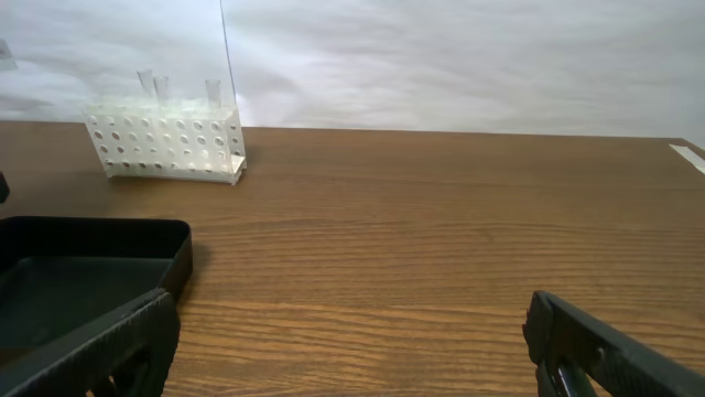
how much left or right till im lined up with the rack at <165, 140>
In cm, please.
left: 23.7 centimetres
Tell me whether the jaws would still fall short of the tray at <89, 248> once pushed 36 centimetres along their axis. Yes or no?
no
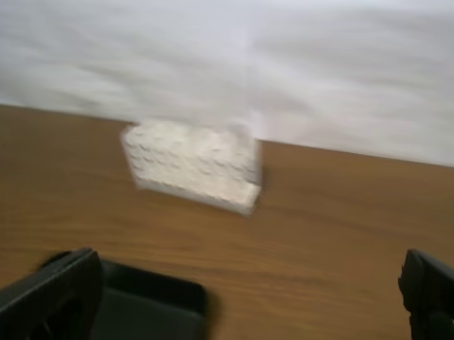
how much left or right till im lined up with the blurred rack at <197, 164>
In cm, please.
left: 7.5 centimetres
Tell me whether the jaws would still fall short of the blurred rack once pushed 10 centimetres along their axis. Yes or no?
yes
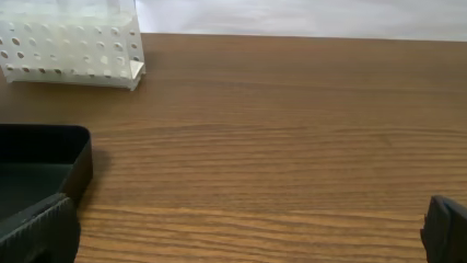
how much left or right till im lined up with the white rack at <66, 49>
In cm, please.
left: 23.8 centimetres
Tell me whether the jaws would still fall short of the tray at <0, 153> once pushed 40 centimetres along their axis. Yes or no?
no
